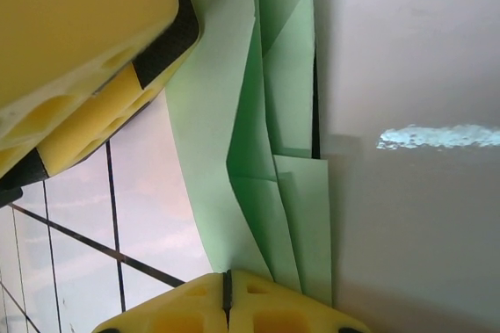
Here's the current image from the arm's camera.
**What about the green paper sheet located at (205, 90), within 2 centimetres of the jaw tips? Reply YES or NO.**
NO

